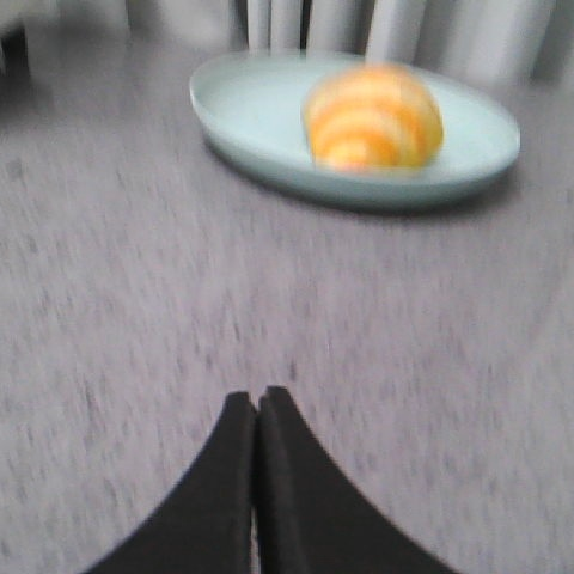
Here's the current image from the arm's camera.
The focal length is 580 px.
Which one are the fingertips closer to: the pale blue plate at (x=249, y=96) or the bread? -> The bread
